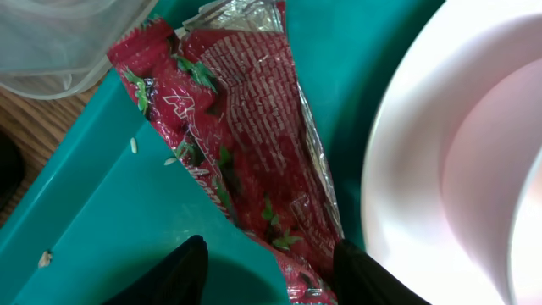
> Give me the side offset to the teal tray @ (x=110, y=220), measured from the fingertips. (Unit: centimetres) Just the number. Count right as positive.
-7.1
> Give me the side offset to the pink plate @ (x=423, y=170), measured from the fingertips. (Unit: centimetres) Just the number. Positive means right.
+6.4
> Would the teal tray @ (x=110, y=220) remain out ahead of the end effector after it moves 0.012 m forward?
Yes
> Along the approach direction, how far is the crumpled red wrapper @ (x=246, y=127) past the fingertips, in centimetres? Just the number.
0.5
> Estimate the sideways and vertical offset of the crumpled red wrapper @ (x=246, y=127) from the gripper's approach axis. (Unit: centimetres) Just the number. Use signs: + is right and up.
(-0.7, +4.3)
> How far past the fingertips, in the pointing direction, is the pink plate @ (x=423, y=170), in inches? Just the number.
1.1
